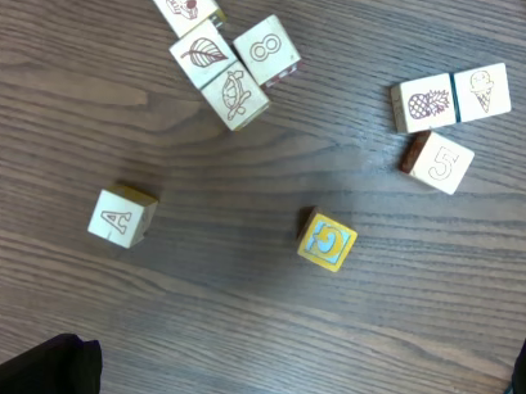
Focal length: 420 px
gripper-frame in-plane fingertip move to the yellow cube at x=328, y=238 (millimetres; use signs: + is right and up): (24, -58)
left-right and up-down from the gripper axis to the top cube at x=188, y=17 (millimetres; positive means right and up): (-60, 68)
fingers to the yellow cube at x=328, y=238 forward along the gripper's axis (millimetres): 160
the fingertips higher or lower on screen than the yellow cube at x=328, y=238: lower
